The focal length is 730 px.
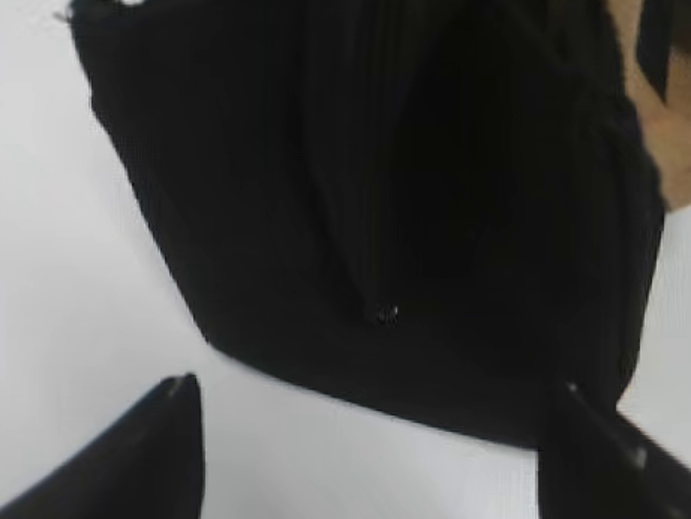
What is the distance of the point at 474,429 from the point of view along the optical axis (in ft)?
0.788

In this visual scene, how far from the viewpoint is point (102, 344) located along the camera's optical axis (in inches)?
10.89

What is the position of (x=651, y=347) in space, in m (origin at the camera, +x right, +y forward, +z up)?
(0.100, 0.242, -0.029)

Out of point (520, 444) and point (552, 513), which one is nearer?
point (552, 513)

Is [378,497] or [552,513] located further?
[378,497]

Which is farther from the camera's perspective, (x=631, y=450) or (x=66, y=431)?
(x=66, y=431)

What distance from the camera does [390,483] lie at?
0.800 ft

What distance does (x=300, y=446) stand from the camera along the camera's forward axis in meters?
0.252

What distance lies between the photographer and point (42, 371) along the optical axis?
0.911 feet

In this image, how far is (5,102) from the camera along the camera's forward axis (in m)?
0.320

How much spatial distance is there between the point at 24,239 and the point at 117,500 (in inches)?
9.31

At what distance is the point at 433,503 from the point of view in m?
0.240

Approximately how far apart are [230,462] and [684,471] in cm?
19.1

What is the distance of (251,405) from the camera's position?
260 millimetres

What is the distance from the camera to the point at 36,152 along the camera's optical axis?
12.17 inches

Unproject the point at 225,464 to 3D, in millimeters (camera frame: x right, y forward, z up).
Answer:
(-41, 255, -70)

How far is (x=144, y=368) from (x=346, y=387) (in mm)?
77

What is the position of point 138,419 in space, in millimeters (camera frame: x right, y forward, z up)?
(-28, 101, -22)

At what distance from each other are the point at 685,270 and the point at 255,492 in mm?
163

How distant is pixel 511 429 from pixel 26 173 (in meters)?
0.217
